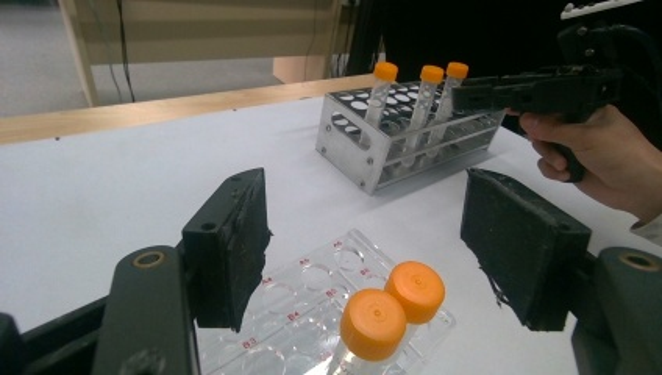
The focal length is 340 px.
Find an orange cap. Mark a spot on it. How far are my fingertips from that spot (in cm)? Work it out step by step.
Where the fingertips would meet: at (360, 193), depth ≈ 11.2 cm
Orange cap: at (414, 285), depth ≈ 12.3 cm
Ahead = object depth − fingertip depth = 12.3 − 11.2 = 1.1 cm
Right of the fingertips ≈ 2.1 cm
Down from the fingertips ≈ 3.3 cm
Straight-line distance = √(ahead² + right² + down²) = √(1.1² + 2.1² + 3.3²) = 4.1 cm
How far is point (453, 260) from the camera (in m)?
0.308
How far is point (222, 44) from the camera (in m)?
1.545
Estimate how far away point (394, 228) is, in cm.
32.9
